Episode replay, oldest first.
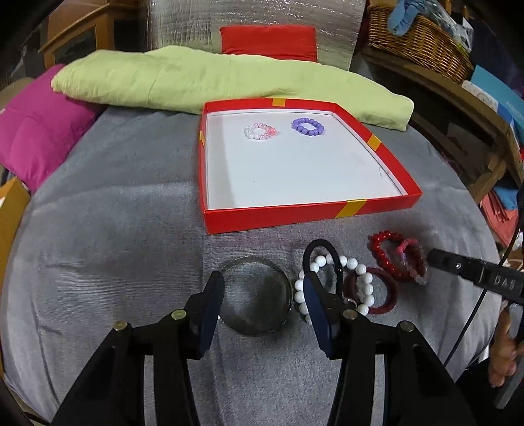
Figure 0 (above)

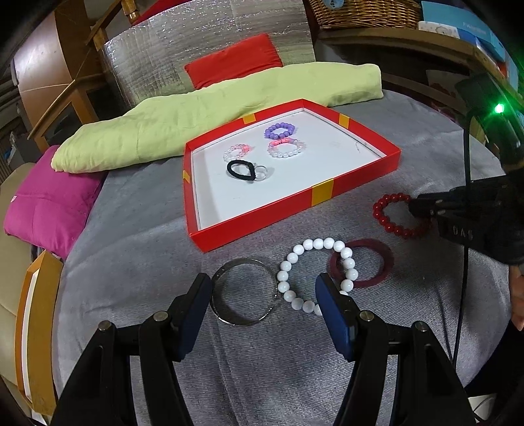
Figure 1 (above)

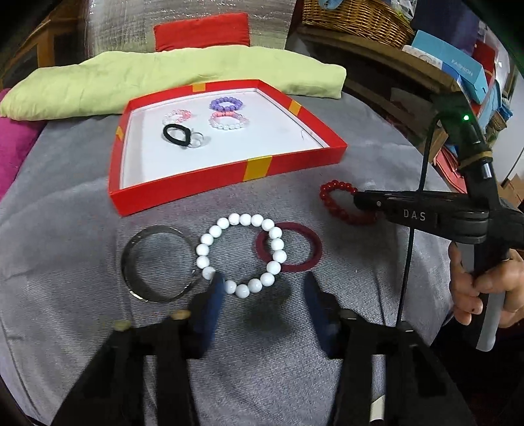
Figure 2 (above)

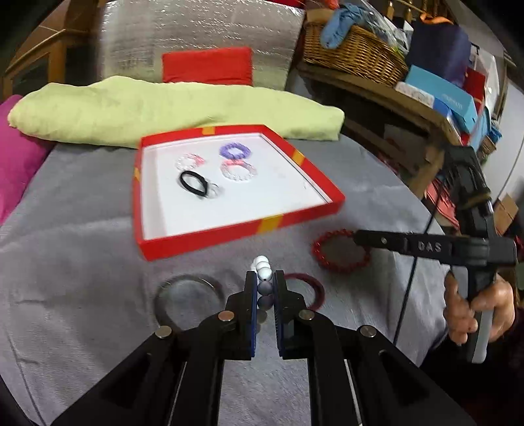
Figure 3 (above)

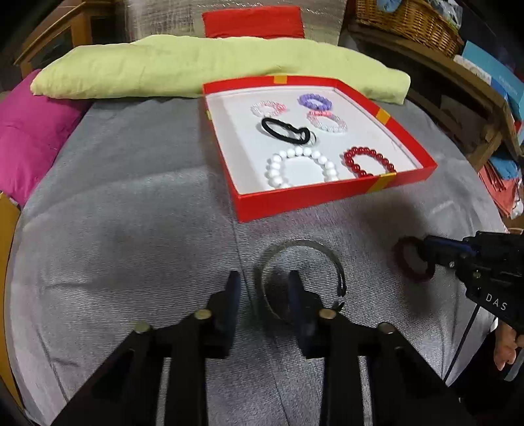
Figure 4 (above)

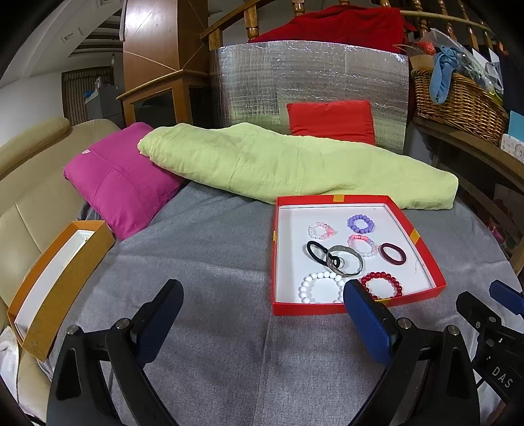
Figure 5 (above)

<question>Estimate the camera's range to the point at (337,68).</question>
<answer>Around 27.4 inches</answer>
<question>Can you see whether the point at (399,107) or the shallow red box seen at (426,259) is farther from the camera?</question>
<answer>The point at (399,107)</answer>
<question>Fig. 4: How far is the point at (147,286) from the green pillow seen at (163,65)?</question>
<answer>Around 13.2 inches</answer>
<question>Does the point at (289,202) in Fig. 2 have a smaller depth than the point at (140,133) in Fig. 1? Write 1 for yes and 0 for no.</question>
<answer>1</answer>
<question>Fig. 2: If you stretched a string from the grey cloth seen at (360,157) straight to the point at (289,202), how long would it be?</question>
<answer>Around 6.8 inches</answer>
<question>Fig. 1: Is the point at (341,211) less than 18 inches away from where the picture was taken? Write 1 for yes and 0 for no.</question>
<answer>1</answer>
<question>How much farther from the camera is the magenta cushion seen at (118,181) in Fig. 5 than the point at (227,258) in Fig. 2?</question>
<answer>10.4 inches</answer>
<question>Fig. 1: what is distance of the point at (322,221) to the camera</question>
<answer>Around 7.6 inches</answer>
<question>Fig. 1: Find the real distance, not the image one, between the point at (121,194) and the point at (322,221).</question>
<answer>Around 16.0 inches</answer>
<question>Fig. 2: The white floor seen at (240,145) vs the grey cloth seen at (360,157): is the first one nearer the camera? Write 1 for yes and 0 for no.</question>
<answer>1</answer>
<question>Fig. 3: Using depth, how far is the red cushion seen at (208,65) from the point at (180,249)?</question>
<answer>Around 33.8 inches</answer>
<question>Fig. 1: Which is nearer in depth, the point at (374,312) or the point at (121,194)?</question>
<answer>The point at (374,312)</answer>
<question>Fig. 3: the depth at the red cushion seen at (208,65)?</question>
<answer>Around 25.4 inches</answer>
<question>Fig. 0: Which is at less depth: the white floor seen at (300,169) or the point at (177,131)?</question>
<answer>The white floor seen at (300,169)</answer>
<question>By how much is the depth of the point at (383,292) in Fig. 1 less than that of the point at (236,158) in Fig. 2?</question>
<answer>3.1 inches</answer>
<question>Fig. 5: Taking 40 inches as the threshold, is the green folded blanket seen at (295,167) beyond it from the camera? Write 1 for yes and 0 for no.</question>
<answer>0</answer>
